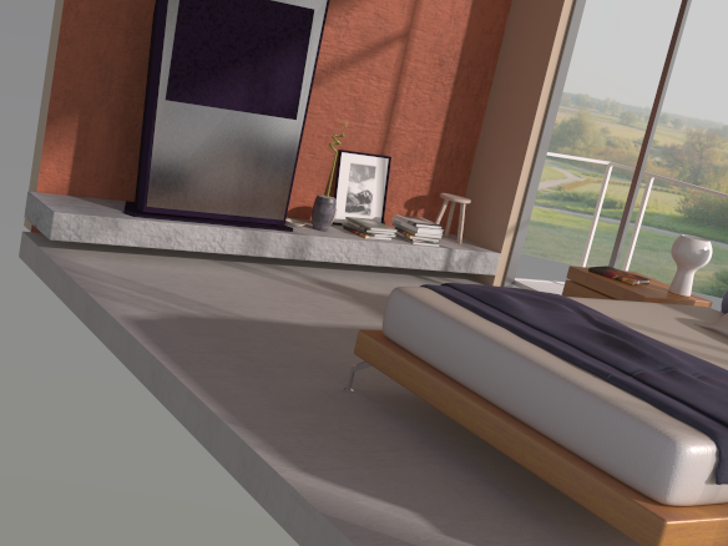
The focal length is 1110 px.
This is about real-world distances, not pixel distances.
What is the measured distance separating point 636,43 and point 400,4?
57.4 ft

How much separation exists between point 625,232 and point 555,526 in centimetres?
388

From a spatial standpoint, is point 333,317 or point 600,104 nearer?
point 333,317

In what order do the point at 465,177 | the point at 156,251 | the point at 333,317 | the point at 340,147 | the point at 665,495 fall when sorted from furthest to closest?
the point at 465,177
the point at 340,147
the point at 156,251
the point at 333,317
the point at 665,495

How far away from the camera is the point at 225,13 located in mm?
7027

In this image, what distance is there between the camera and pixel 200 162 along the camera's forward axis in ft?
23.5

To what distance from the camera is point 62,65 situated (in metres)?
6.97

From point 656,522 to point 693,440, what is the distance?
1.03ft

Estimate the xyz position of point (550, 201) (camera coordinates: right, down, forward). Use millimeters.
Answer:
(4154, -1600, 25299)

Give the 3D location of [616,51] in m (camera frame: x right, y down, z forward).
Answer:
(5.42, -4.77, 24.56)

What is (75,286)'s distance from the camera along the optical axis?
621 cm

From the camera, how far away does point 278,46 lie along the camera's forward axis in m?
7.29

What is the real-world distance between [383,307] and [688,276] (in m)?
1.87

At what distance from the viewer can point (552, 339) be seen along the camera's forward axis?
187 inches

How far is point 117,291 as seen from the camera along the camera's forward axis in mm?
6214

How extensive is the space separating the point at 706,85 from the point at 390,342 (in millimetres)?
20998

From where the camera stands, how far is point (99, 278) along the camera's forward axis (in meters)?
6.39

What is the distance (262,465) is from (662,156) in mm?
21902

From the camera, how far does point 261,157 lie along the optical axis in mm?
7397

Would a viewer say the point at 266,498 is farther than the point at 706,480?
Yes

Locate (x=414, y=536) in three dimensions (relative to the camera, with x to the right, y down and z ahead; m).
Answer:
(0.18, 0.93, 3.91)

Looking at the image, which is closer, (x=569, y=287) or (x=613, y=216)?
(x=569, y=287)

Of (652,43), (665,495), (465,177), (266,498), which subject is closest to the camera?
(665,495)
